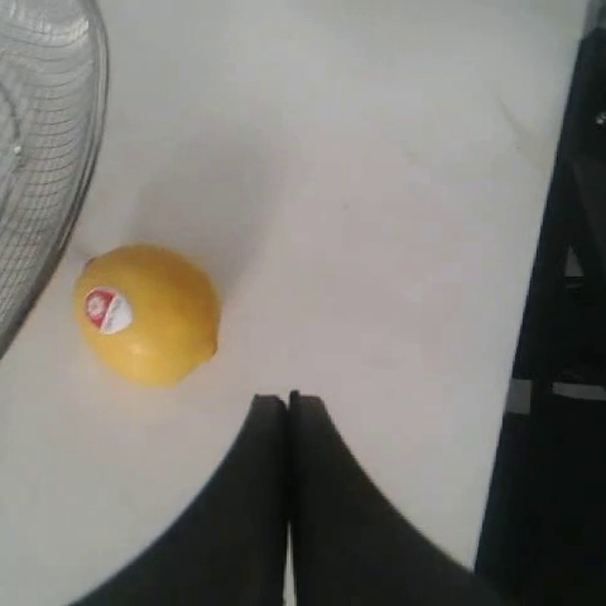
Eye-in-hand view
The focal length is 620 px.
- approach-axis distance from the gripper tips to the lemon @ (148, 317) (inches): 5
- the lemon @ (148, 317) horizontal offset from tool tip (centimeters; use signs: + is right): -5
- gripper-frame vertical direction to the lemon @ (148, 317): down
